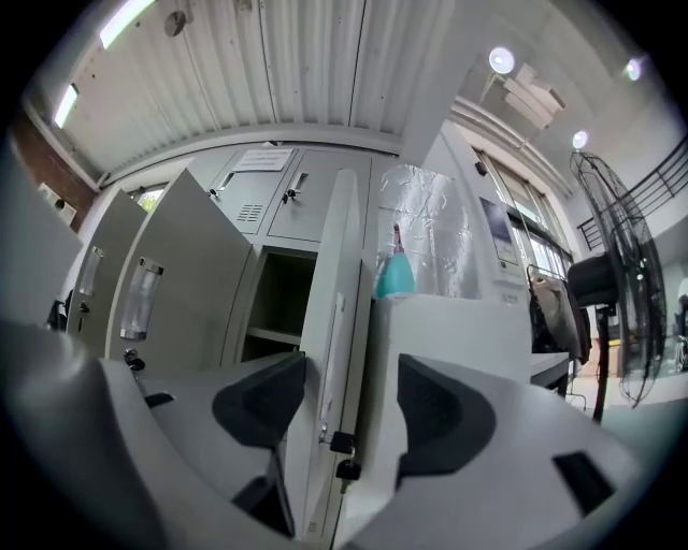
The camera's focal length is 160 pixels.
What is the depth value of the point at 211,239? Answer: About 9.6 in.
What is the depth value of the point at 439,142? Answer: About 59.6 in.
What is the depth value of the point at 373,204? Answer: About 18.0 in.
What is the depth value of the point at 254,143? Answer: About 46.2 in.
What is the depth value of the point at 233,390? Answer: About 1.6 in.
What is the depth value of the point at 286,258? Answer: About 16.3 in.
